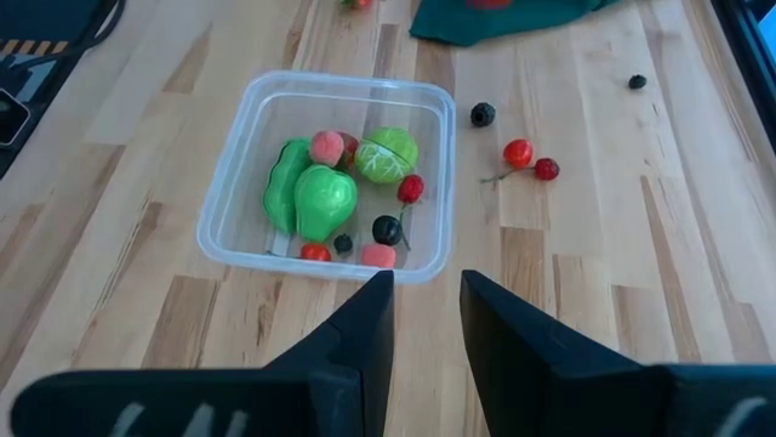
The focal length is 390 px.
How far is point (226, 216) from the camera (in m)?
0.344
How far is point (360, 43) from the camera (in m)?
0.455
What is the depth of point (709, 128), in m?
0.407
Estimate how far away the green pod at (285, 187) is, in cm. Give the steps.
Real size ≈ 8.3 cm
Opposite edges: (275, 226), (298, 138)
Size in pixels = √((298 − 275)² + (226 − 138)²) = 91 px
Distance = focal length × real size / size in pixels = 390 × 8.3 / 91 = 35.6 cm
